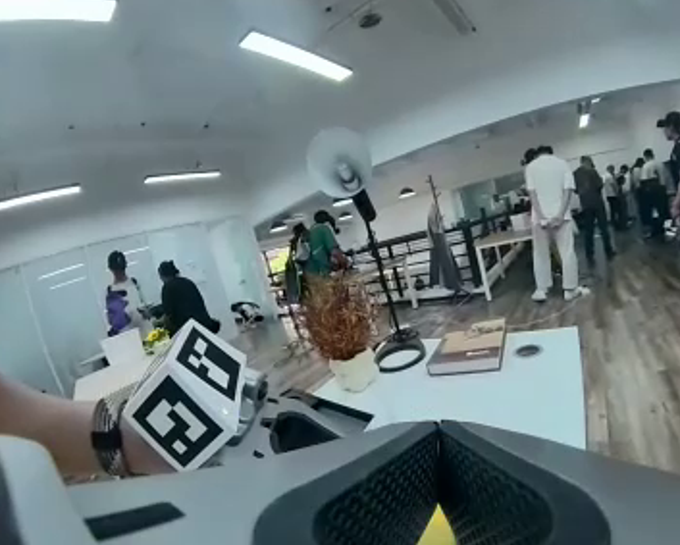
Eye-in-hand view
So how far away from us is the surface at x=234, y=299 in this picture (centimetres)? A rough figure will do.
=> Around 643 centimetres.
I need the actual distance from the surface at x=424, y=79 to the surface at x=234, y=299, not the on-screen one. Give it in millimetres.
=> Around 5424 millimetres.
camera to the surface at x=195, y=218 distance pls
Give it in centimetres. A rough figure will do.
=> Approximately 598 centimetres.
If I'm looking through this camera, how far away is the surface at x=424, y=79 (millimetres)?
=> Around 3363 millimetres.
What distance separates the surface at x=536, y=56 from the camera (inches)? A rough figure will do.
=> Its depth is about 92 inches.
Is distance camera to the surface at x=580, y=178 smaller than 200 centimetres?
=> no
